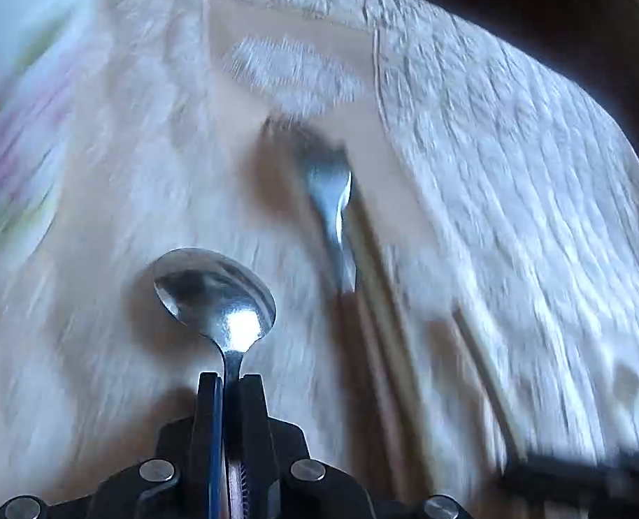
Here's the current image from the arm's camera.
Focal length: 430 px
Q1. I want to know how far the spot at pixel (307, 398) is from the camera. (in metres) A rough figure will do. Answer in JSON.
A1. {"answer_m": 0.14}

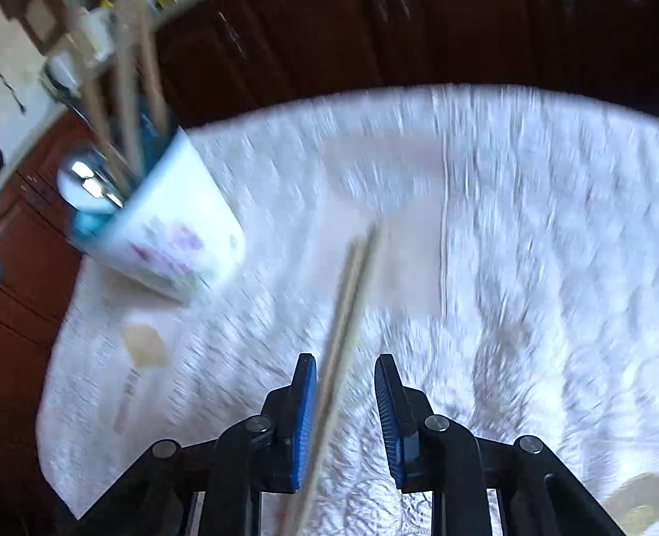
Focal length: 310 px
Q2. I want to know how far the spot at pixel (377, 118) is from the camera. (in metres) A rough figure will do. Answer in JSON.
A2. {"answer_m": 0.22}

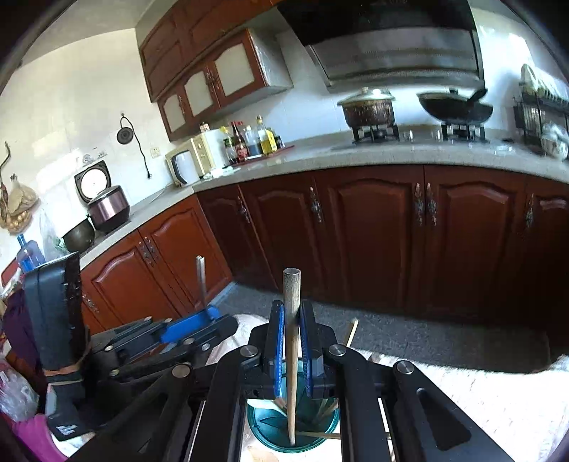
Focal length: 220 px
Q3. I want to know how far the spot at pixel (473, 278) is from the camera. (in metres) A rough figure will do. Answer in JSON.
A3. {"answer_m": 0.62}

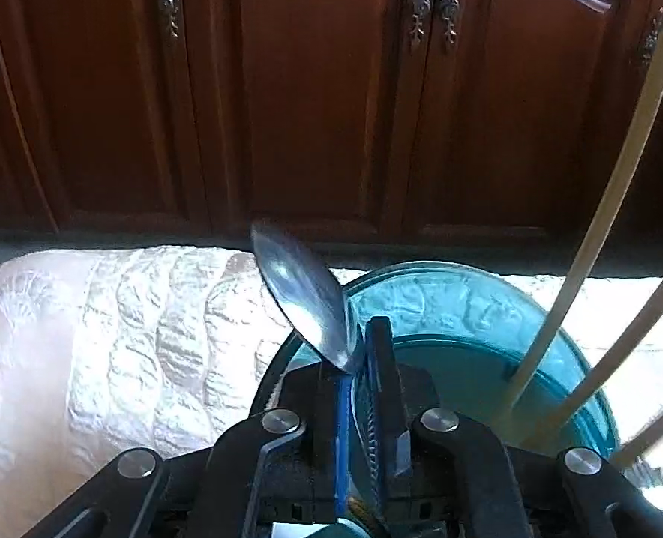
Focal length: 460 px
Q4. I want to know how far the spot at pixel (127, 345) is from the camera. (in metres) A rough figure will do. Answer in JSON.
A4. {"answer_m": 0.23}

